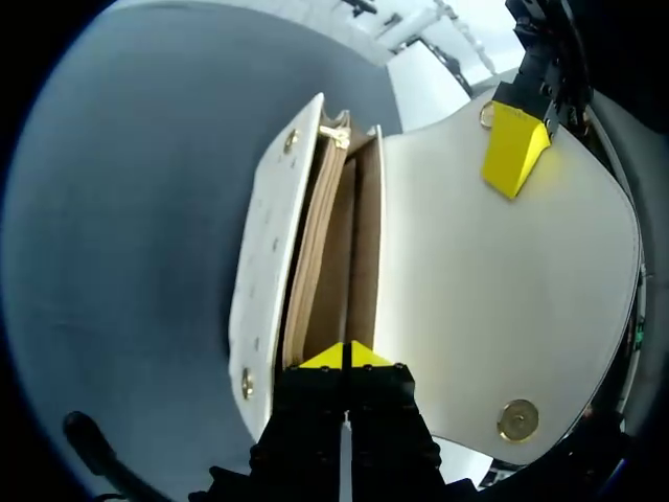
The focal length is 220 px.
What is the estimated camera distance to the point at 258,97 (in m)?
0.22

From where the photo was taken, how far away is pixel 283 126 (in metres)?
0.24

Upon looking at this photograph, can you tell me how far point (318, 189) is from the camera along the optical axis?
0.11 meters

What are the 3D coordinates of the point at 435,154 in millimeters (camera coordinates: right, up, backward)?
(57, 68, -122)

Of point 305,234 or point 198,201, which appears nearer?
point 305,234

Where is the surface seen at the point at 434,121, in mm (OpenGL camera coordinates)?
(180, 282, -362)

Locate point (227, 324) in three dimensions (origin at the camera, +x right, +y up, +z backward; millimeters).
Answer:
(-110, -60, -180)

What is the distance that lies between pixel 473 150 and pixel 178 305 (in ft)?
0.81

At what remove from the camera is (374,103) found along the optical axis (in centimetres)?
38.4

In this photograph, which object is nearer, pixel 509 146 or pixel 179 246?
pixel 509 146

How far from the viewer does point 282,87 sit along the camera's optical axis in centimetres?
24.8

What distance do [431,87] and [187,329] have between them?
0.60m

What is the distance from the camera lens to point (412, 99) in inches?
16.05

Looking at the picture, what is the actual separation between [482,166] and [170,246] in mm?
237

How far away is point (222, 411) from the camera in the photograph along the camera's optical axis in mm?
156

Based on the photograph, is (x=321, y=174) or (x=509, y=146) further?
(x=321, y=174)

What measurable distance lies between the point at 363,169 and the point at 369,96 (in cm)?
34.8

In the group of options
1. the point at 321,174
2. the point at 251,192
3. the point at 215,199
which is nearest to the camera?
the point at 321,174

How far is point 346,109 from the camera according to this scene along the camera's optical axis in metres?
0.33

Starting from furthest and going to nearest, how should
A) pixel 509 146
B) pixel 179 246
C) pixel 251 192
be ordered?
pixel 251 192, pixel 179 246, pixel 509 146

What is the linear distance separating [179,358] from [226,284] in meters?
0.09

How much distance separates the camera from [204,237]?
177 millimetres

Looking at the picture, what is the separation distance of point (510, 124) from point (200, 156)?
254 mm
